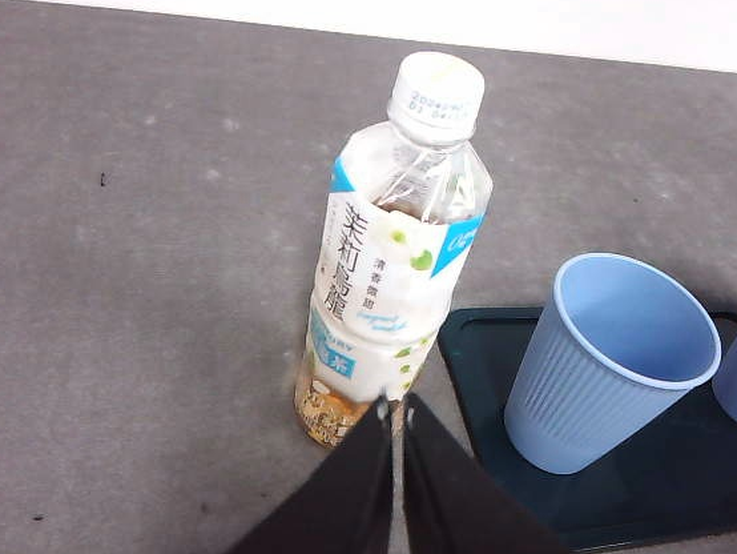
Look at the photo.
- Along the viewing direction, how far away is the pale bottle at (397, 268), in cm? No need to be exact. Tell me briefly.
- The camera sees the pale bottle at (397, 268) at a depth of 24cm.
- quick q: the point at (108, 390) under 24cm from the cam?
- No
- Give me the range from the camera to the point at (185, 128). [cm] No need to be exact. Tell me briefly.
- The point at (185, 128) is at a depth of 51cm.
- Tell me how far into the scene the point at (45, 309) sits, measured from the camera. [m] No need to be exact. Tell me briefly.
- The point at (45, 309) lies at roughly 0.36m from the camera.
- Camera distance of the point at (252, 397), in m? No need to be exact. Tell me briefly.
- Measured from the camera, the point at (252, 397) is 0.35m away.
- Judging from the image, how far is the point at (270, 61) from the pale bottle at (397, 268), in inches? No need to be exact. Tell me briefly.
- The real-world distance between the point at (270, 61) and the pale bottle at (397, 268) is approximately 17in.
